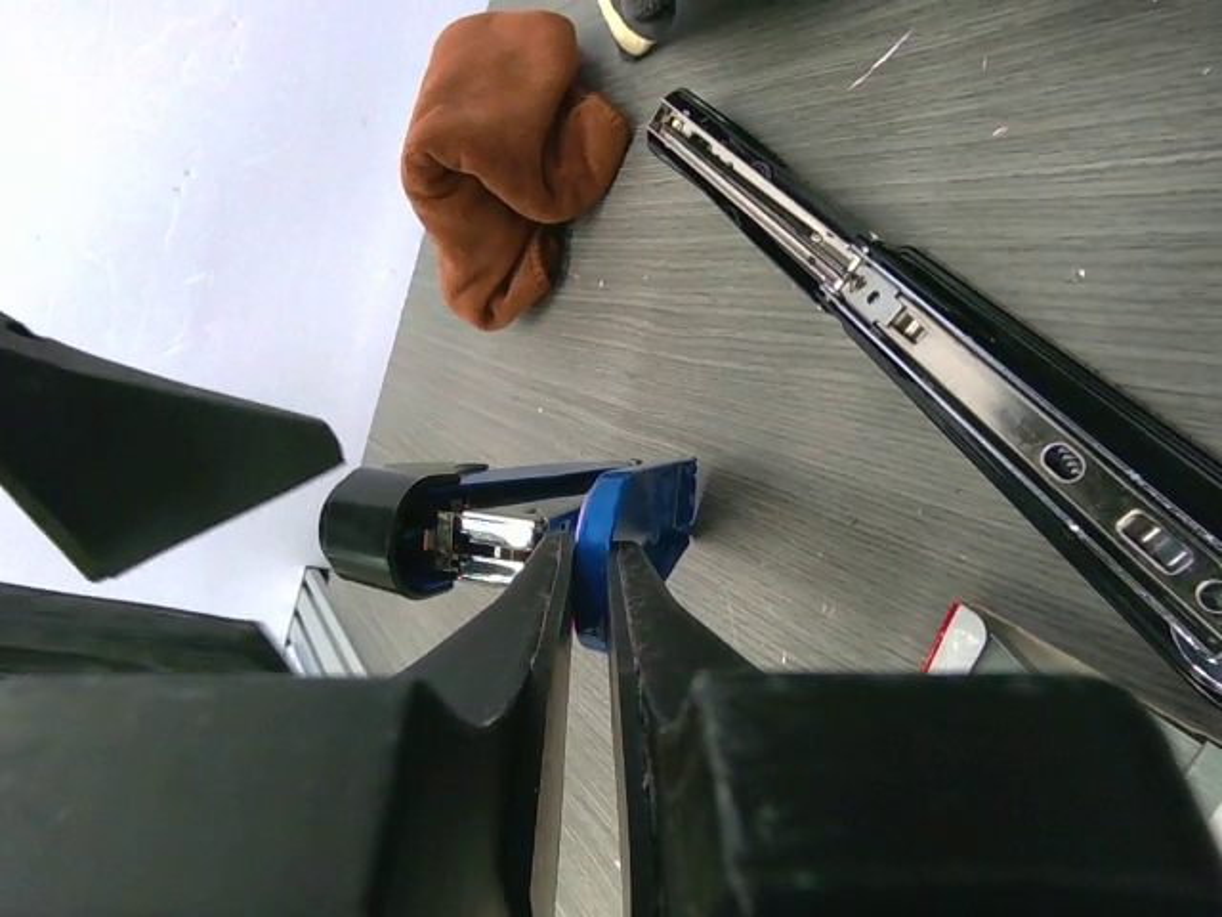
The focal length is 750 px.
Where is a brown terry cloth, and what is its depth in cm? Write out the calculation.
Location: (510, 151)
Edge pixels: (407, 134), (599, 198)
Size in the image = √((599 - 407)² + (198 - 134)²) = 202 px
True size ≈ 9.7 cm
Depth = focal length × true size / size in the image = 750 × 9.7 / 202 = 36.0 cm
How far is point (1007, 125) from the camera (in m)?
0.21
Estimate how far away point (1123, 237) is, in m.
0.18
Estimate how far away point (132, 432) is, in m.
0.18
